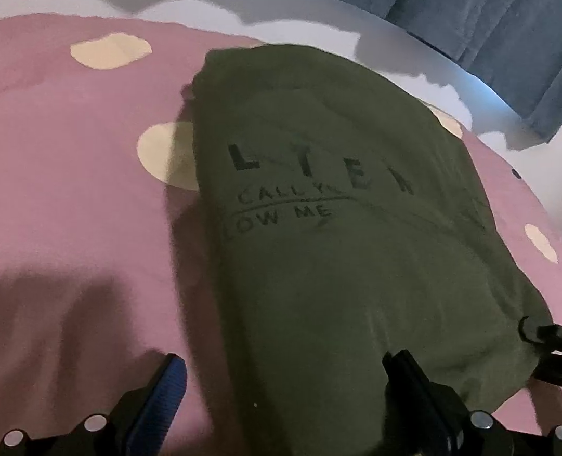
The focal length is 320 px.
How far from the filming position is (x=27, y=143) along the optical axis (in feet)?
0.53

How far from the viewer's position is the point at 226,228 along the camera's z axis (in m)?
0.12

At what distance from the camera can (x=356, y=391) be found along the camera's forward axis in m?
0.09

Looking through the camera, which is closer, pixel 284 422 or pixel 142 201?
pixel 284 422

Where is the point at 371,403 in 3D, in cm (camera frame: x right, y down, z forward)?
(2.8, 5.3, 8.5)

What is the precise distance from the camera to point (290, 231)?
0.395ft

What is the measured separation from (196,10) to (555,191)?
174.3 centimetres

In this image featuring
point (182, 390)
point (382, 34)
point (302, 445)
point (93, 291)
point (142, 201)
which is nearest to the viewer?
point (302, 445)

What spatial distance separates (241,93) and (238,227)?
0.10 meters

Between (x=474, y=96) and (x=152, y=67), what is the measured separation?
3.085 feet

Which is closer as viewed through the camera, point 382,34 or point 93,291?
point 93,291

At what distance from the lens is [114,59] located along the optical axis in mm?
270

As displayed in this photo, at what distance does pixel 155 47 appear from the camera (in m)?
0.32

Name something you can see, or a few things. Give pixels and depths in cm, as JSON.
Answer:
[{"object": "shirt", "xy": [337, 258], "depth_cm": 11.5}, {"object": "bedspread", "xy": [25, 196], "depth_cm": 13.6}]

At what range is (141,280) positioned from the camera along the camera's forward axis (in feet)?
0.45

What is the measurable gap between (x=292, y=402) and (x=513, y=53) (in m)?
0.99

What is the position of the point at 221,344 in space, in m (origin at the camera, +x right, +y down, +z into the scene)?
(-0.026, 0.050, 0.130)

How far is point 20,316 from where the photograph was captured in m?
0.10
